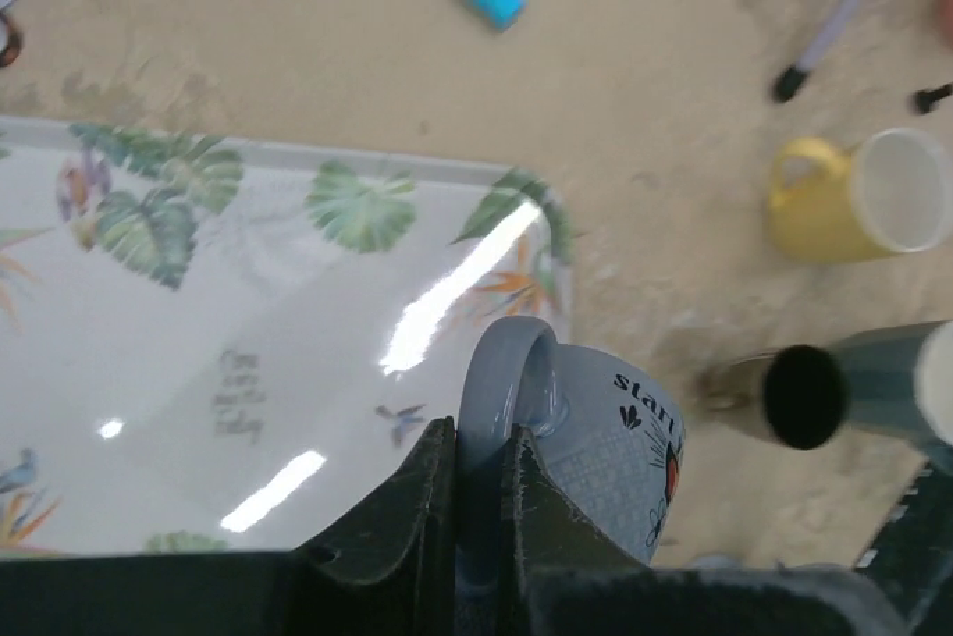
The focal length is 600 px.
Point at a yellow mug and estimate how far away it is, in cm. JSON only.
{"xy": [860, 208], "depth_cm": 37.3}
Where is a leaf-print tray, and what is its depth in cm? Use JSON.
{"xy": [209, 302], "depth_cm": 37.5}
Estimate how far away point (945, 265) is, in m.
0.512
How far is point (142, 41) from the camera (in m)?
0.382
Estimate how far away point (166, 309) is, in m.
0.369
